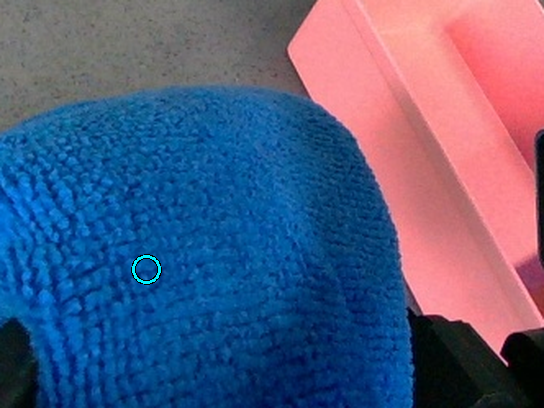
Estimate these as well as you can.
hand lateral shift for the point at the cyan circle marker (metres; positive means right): -0.030
